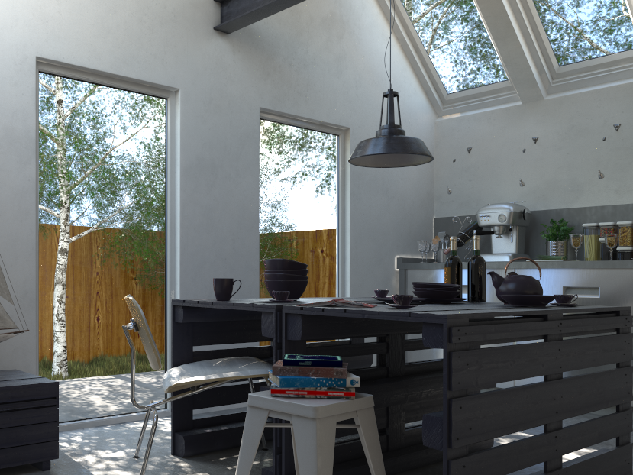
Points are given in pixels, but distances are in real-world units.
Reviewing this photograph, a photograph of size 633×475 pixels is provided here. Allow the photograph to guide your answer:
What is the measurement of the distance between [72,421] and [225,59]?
260cm

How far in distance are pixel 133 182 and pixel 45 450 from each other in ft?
5.98

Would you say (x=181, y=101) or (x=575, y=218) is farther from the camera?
(x=575, y=218)

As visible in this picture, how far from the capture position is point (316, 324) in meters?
2.76

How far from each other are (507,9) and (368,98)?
3.89ft

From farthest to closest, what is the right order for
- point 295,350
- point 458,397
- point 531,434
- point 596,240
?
point 596,240, point 531,434, point 295,350, point 458,397

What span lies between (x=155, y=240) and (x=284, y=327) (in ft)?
5.82

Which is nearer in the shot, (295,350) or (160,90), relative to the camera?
(295,350)

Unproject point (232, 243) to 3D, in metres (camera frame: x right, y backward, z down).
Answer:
(-0.58, -4.58, 0.04)

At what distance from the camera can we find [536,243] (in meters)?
5.69

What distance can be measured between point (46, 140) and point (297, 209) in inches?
80.6

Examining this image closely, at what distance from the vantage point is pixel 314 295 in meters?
5.27

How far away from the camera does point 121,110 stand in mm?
4098

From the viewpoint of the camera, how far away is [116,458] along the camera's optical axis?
3.14 m

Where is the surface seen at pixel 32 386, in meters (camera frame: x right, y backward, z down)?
(-1.29, -2.85, 0.67)

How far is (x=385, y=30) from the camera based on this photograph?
5.93 m

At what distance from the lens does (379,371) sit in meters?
3.19

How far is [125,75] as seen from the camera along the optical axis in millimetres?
4027

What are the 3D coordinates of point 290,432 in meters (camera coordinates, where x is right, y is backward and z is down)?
(-0.11, -2.74, 0.81)

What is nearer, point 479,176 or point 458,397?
point 458,397

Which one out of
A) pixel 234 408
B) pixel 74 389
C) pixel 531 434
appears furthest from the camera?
pixel 234 408

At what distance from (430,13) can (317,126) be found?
144 cm

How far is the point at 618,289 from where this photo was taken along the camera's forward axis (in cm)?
473
